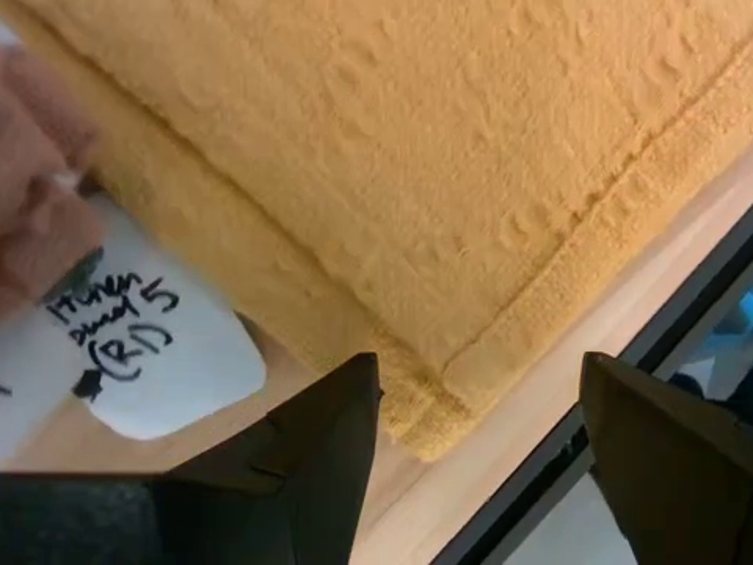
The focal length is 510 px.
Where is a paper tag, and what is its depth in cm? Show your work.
Location: (160, 338)
Edge pixels: (88, 394), (192, 275)
Span in the image = sqrt((192 - 88)^2 + (394 - 275)^2) = 158 px
True span ≈ 3.3 cm
Distance from the camera = focal length * true span / span in the image = 510 * 3.3 / 158 = 10.7 cm
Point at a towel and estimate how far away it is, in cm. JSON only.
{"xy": [408, 164], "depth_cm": 10.7}
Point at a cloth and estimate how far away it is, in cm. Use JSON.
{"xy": [3, 225], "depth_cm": 6.7}
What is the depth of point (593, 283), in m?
0.125
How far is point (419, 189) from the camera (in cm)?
10.9
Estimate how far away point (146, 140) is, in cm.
9.5
